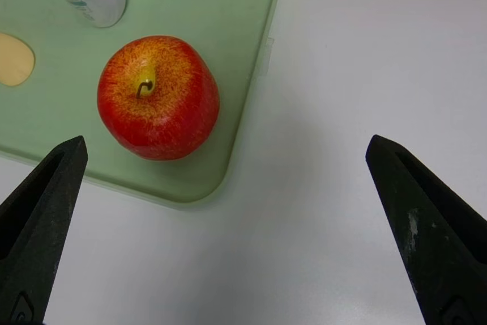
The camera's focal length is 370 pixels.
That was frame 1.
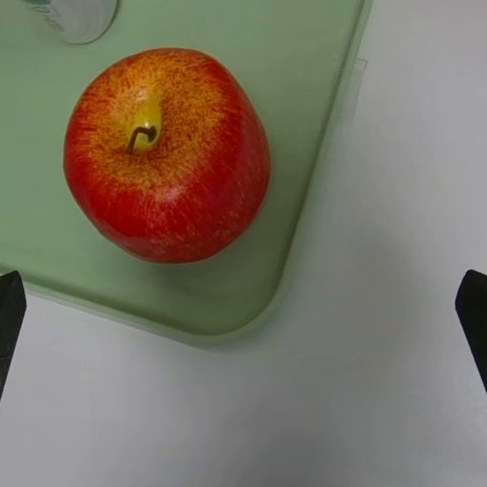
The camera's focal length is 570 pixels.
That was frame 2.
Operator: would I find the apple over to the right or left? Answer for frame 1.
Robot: left
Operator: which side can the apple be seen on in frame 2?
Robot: left
